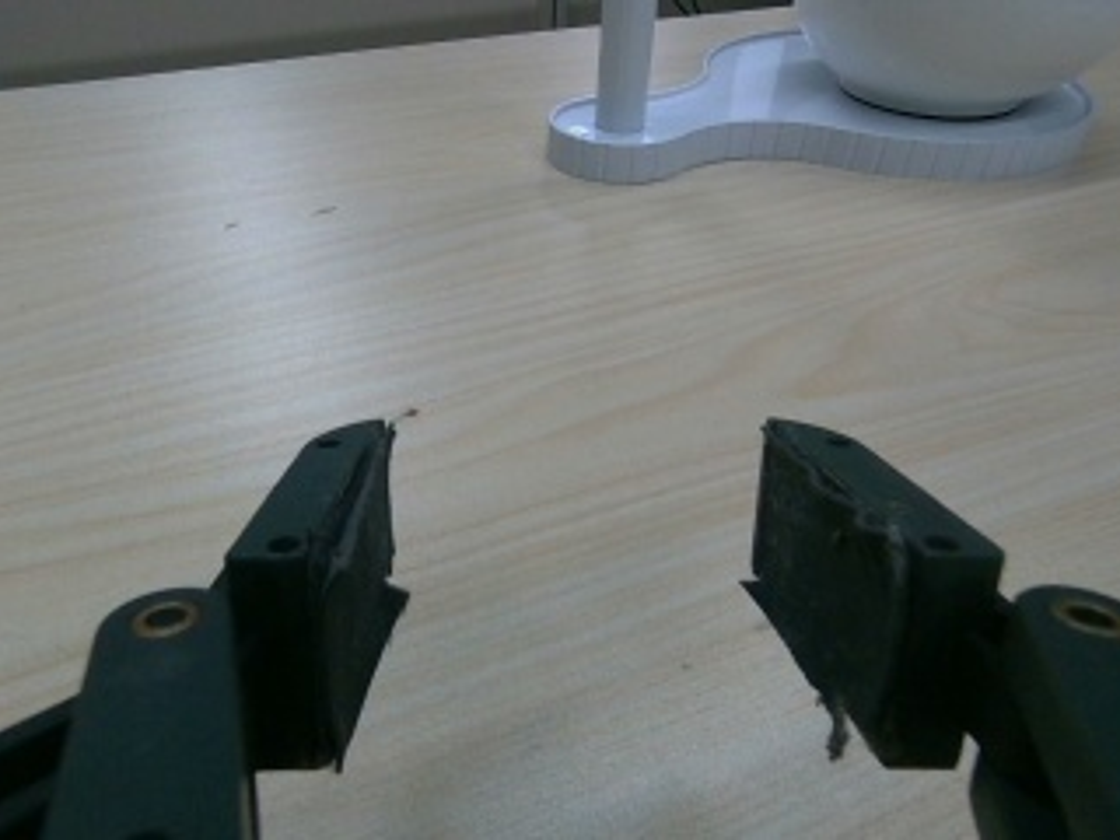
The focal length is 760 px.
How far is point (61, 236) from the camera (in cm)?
26.2
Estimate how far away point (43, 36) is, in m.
1.217
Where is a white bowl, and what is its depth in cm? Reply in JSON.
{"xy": [925, 57], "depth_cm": 28.4}
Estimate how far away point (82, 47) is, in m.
1.245
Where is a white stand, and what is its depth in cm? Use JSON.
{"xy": [764, 110], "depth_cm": 31.6}
